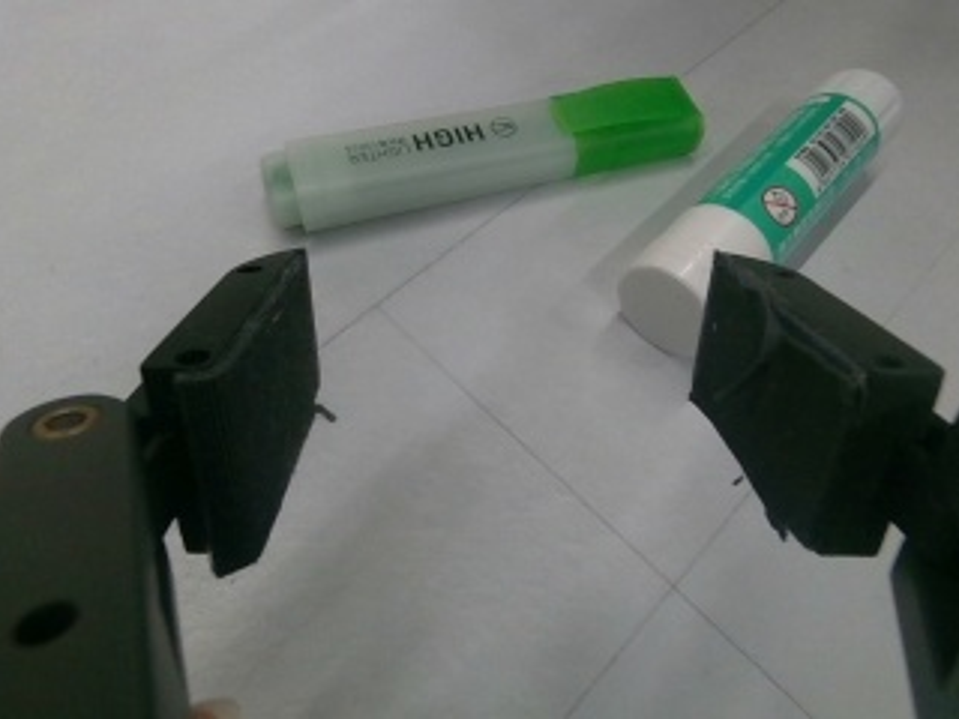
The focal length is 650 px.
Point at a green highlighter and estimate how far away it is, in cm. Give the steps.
Pixel: (480, 154)
Endpoints: (269, 193), (699, 113)
Apparent size = sqrt((699 - 269)^2 + (193 - 113)^2) = 437 px
Real size ≈ 11.8 cm
Depth = focal length * real size / apparent size = 650 * 11.8 / 437 = 17.6 cm
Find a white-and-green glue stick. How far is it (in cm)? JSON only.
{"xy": [762, 211], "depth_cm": 14.8}
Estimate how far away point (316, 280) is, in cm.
16.4
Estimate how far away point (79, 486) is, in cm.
6.4
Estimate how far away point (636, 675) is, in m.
0.12
